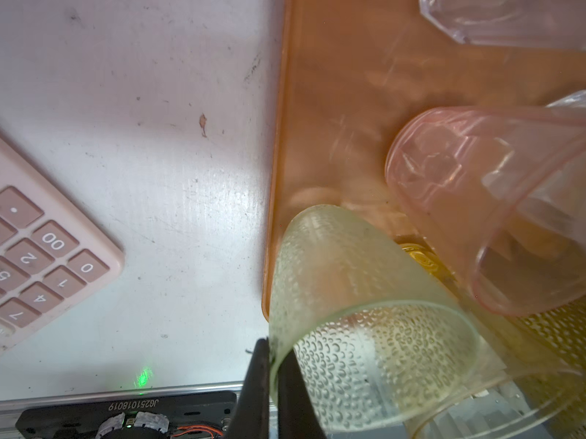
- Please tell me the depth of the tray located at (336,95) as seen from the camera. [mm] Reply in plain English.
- The range from the camera to the tray located at (336,95) is 128 millimeters.
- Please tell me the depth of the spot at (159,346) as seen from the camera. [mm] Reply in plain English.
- The range from the camera to the spot at (159,346) is 202 millimeters.
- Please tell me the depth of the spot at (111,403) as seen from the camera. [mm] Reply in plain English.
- The range from the camera to the spot at (111,403) is 222 millimeters.
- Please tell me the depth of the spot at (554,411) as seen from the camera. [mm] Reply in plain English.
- The range from the camera to the spot at (554,411) is 140 millimeters.
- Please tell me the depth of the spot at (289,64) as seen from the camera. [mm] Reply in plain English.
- The range from the camera to the spot at (289,64) is 115 millimeters.
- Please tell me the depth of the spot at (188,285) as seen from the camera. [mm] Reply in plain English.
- The range from the camera to the spot at (188,285) is 174 millimeters.
